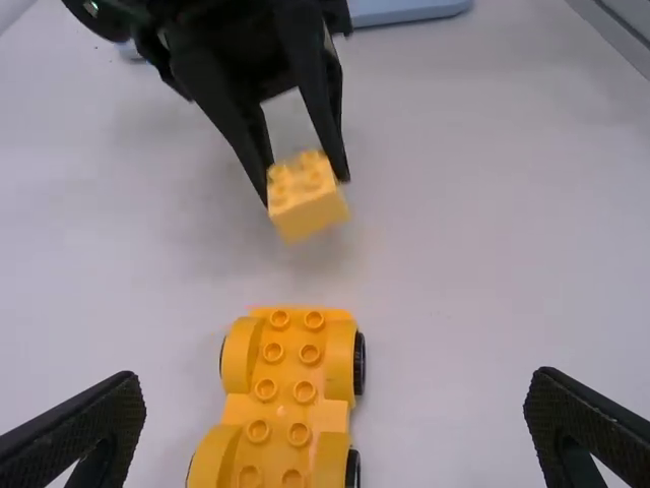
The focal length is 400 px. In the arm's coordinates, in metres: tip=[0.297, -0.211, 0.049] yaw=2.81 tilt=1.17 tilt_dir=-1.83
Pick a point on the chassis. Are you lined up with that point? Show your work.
Chassis: at (289, 408)
Spot straight below the gripper: (373, 469)
Gap right in the picture ≈ -0.031 m
Gap up in the picture ≈ 0.018 m
Picture right, in the arm's axes = (cos(yaw), sin(yaw)) = (cos(2.81), sin(2.81)) = (-0.946, 0.326)
Picture up, in the arm's axes = (-sin(yaw), cos(yaw)) = (-0.326, -0.946)
Move = gap right × picture right + gap up × picture up = -0.031 × (-0.946, 0.326) + 0.018 × (-0.326, -0.946) = (0.023, -0.027) m
Goal = tip + move = (0.297, -0.211) + (0.023, -0.027) = (0.320, -0.238) m
Distance to move = √(0.023² + (-0.027)²) = 0.035 m
Lined up (within 0.02 m)? 0.035 ≥ 0.02, so no
